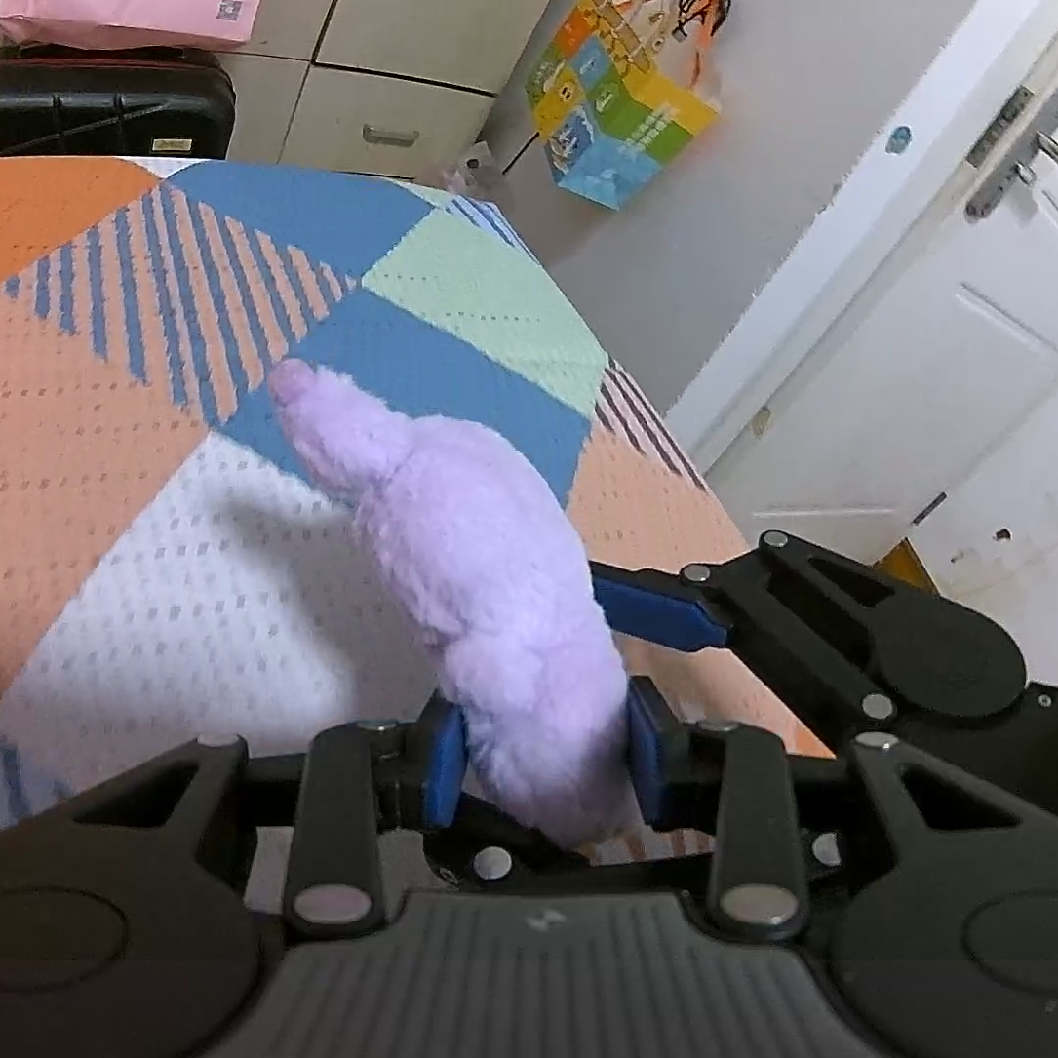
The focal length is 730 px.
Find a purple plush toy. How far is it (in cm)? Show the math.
Position in the image: (470, 540)
Opposite edges: (388, 407), (622, 826)
Span in pixels = √((622 - 388)² + (826 - 407)²) = 480 px
True span ≈ 9.4 cm
Depth = focal length · true span / span in pixels = 730 · 9.4 / 480 = 14.3 cm
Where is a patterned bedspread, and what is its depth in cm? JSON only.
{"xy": [112, 570], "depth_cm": 17.9}
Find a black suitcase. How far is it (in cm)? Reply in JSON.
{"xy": [31, 99], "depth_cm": 53.1}
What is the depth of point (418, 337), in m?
0.307
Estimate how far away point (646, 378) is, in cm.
91.4
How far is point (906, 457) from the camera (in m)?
1.201
